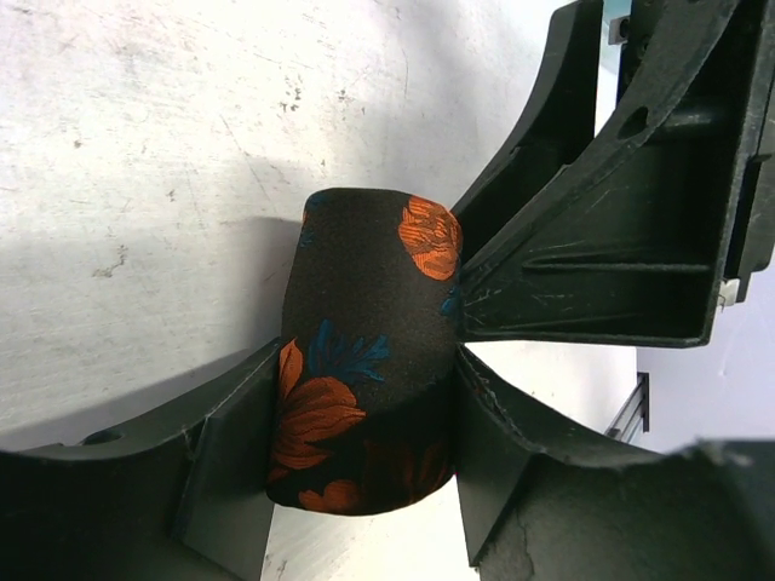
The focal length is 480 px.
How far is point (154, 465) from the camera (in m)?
0.06
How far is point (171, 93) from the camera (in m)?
0.12
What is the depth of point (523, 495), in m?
0.07
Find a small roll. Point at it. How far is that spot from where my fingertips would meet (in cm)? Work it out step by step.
Where the fingertips would meet: pixel (368, 350), depth: about 14.9 cm
Small roll: pixel (361, 441), depth: about 10.6 cm
Forward = object depth - fingertip depth = 10.6 - 14.9 = -4.3 cm
Right of the fingertips: about 0.0 cm
Down from the fingertips: about 1.5 cm
Distance = sqrt(forward^2 + right^2 + down^2) = sqrt((-4.3)^2 + 0.0^2 + 1.5^2) = 4.6 cm
